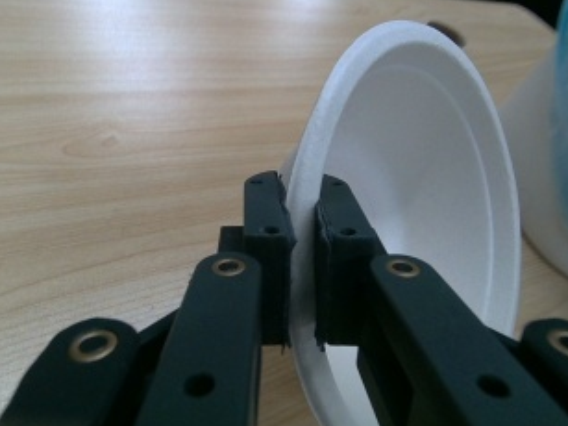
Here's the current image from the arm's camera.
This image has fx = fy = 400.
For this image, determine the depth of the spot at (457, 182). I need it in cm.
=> About 20.0 cm from the camera.
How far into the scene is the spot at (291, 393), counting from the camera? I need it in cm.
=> Close to 16.4 cm.
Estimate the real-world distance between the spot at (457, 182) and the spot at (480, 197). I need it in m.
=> My estimate is 0.013 m.
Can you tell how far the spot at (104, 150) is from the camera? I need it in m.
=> I'd say 0.203 m.
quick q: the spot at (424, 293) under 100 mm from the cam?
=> yes
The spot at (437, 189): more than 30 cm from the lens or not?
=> no
